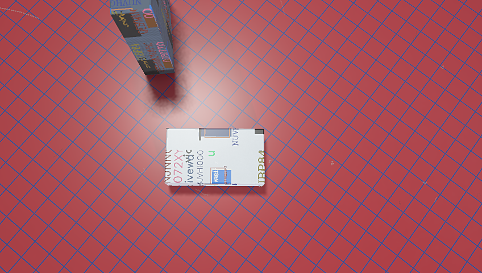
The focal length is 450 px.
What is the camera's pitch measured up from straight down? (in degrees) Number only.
11
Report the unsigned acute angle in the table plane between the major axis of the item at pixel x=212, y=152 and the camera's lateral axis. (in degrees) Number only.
0
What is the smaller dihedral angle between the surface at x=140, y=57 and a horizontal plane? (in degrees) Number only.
90
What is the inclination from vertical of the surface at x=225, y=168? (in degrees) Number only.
90
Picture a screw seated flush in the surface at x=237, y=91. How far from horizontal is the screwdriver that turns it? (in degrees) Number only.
90
